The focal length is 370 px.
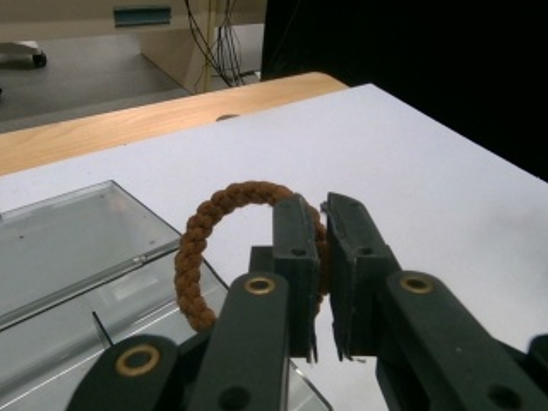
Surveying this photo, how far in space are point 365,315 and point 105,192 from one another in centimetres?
27.2

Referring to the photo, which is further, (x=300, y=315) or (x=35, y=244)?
(x=35, y=244)

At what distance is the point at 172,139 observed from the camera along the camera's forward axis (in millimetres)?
378

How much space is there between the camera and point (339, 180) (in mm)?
377

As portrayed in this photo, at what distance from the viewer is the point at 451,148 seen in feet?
1.544

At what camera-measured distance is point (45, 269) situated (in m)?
0.241

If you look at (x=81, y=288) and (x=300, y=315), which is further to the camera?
(x=81, y=288)

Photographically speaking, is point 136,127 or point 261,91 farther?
point 261,91

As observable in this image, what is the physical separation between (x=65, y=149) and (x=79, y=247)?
0.517 feet

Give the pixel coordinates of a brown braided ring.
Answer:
[209,249]

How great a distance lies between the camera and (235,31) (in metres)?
1.586

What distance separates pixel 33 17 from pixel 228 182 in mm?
1164

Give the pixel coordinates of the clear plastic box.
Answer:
(43, 283)

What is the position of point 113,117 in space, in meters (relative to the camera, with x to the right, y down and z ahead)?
(-0.183, -0.101, 0.427)

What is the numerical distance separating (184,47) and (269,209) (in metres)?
1.464

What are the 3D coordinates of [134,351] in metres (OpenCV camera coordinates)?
(-0.022, 0.023, 0.058)

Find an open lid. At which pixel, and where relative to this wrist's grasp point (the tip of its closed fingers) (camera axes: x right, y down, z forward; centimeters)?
[16, 257], offset (-18.0, 2.7, 13.1)

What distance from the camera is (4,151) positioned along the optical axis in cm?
35.1

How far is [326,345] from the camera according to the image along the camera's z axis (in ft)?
0.783

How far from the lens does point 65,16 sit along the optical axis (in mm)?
1161
